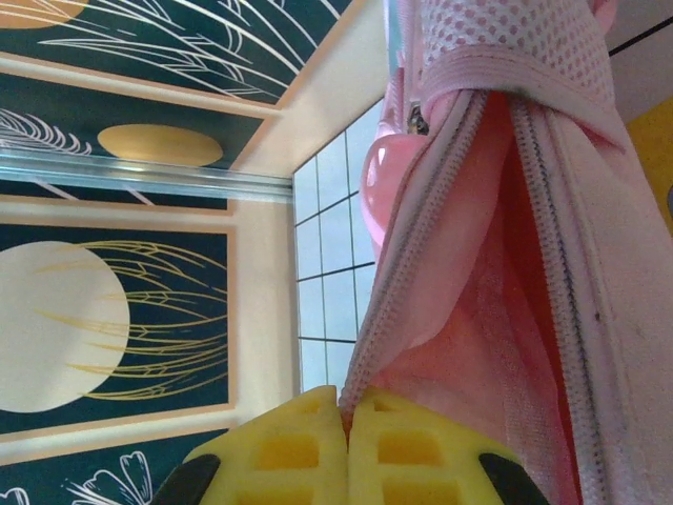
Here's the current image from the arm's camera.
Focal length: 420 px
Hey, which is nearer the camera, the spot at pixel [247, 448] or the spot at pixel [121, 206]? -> the spot at pixel [247, 448]
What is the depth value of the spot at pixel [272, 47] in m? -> roughly 0.413 m
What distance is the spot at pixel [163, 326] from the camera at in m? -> roughly 0.708 m
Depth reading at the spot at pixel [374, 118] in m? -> roughly 0.525 m
